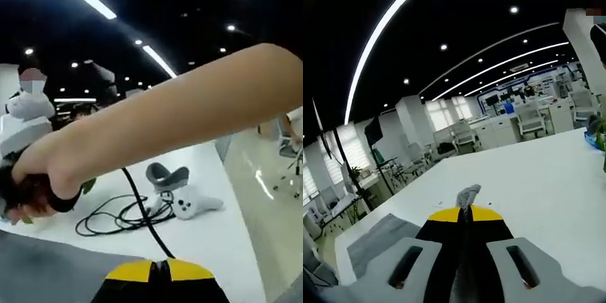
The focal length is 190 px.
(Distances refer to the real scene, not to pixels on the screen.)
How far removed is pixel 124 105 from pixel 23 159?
0.12 m

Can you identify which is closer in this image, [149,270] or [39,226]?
[149,270]

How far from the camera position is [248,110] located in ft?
0.44

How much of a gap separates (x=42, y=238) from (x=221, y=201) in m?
0.55

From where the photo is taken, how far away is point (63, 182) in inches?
6.47

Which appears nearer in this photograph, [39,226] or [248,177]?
[39,226]

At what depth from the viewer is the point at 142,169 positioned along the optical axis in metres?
1.05

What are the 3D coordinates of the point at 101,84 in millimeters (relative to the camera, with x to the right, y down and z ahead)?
(-497, -668, 1783)

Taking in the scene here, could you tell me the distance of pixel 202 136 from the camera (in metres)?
0.15

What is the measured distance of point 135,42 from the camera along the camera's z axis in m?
3.81

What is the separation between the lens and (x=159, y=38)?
3864mm

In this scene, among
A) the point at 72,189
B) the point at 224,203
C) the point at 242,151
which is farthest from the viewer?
the point at 242,151

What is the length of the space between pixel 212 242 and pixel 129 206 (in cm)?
32.1

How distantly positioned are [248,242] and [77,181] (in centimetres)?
35.4

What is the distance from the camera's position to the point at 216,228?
410mm

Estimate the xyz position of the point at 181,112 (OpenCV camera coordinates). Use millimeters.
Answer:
(22, -29, 141)

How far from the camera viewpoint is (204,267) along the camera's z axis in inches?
11.69

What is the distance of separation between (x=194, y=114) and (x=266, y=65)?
0.235 ft

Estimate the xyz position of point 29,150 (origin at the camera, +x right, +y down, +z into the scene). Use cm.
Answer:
(-12.4, -0.4, 16.6)

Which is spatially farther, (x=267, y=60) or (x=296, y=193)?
(x=296, y=193)

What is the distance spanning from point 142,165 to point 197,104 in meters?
1.02

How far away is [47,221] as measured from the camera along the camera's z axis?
0.59 m

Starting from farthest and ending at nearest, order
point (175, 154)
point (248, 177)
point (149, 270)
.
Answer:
point (248, 177) > point (175, 154) > point (149, 270)
